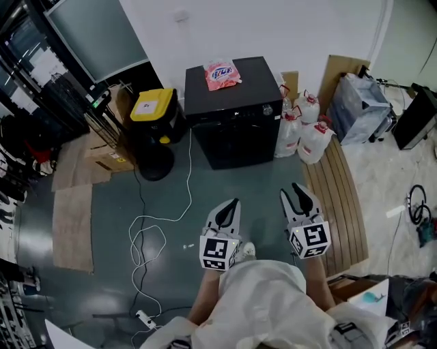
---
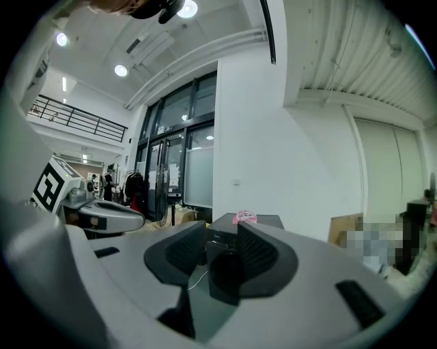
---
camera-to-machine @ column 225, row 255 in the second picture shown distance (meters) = 0.6
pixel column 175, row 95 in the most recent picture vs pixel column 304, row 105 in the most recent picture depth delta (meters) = 1.9
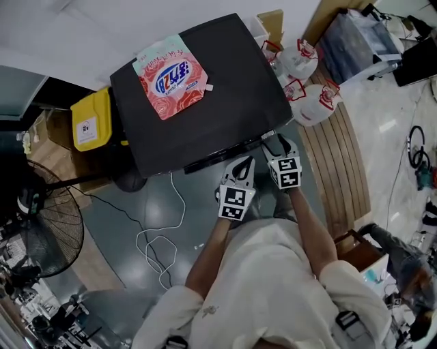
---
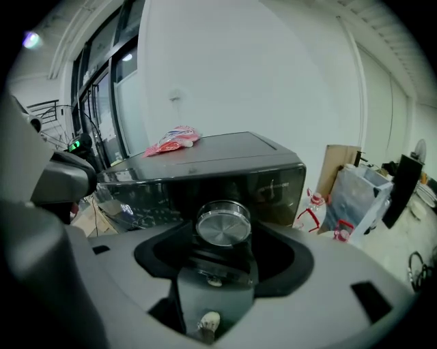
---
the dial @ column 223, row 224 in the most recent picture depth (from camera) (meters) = 0.1
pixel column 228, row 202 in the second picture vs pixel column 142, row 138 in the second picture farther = pixel column 142, row 138 in the second picture
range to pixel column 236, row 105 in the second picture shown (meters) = 1.6
